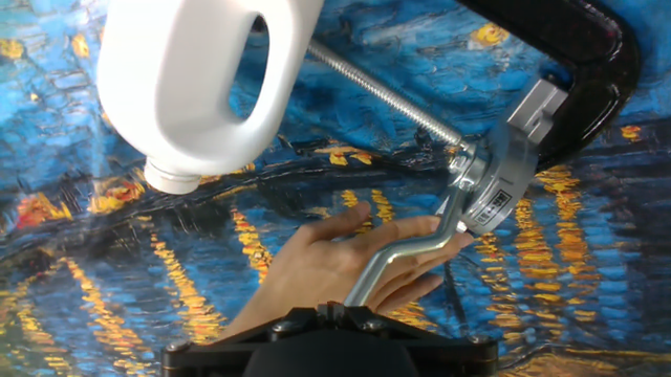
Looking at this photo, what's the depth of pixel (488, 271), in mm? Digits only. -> 435
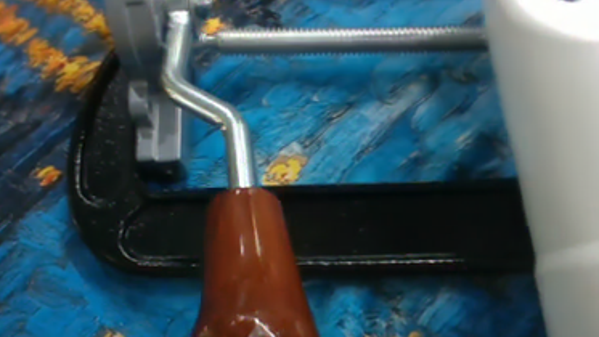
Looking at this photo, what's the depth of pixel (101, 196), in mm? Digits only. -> 372
